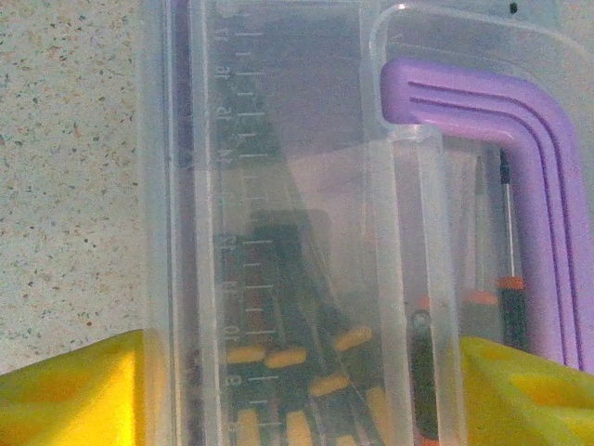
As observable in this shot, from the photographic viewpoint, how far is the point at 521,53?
0.755 ft

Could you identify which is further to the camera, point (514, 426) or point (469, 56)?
point (469, 56)

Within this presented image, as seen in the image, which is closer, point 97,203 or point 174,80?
point 174,80

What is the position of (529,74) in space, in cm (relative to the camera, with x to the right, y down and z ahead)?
(14.9, -9.5, 22.9)

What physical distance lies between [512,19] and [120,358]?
11.16 inches

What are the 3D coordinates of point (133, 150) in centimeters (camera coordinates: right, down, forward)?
(-9.3, -4.1, 20.5)

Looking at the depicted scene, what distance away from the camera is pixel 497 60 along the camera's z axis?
0.748 feet

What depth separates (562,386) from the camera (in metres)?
0.069

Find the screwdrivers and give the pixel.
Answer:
(288, 359)

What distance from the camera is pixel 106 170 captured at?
0.203 meters

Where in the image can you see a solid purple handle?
[520, 185]

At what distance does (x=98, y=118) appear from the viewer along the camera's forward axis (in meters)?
0.205

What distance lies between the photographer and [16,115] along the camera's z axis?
201 millimetres

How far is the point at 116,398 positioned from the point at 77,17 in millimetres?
223

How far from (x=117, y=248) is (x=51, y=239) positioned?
36 millimetres

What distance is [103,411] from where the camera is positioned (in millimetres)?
71

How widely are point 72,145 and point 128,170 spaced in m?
0.034

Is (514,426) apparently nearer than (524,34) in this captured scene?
Yes

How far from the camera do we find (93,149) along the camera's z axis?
0.203m
